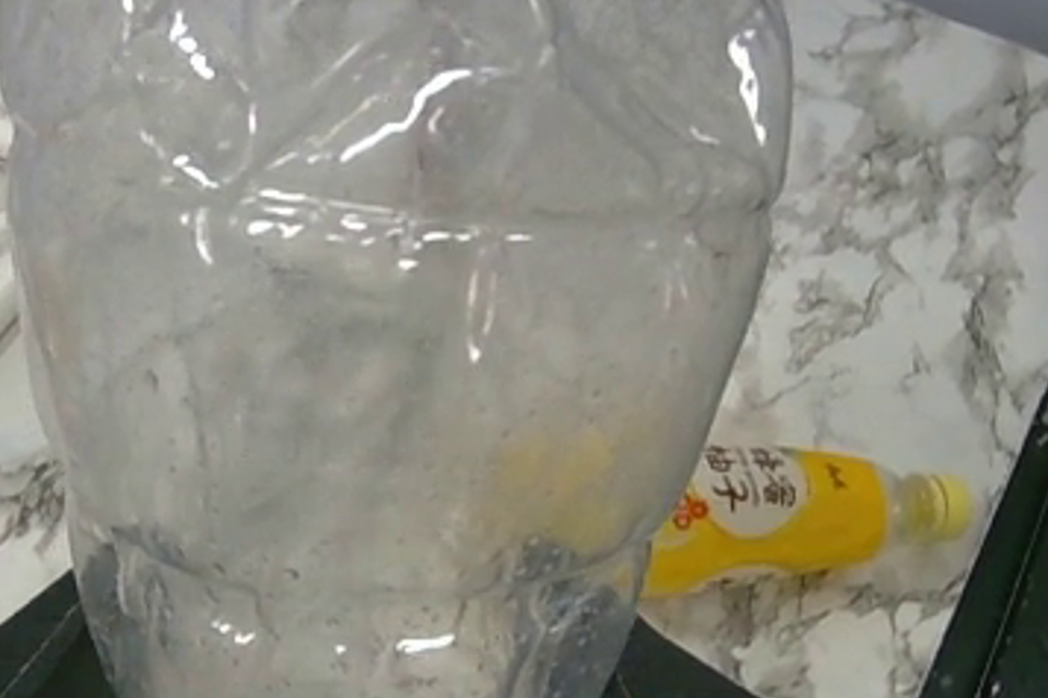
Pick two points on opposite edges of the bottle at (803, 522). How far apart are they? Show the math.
Physical size ≈ 5.1 cm
Endpoints: (791, 450), (812, 569)
Apparent size = √((812 − 791)² + (569 − 450)²) = 121 px
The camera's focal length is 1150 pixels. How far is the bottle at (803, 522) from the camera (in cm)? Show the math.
Distance from the camera = focal length × physical size / apparent size = 1150 × 5.1 / 121 = 48.5 cm
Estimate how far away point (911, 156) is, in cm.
68.0
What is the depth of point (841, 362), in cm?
59.1
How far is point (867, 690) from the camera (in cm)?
49.2
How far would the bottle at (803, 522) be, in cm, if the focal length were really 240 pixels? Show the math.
Distance from the camera = focal length × physical size / apparent size = 240 × 5.1 / 121 = 10.1 cm
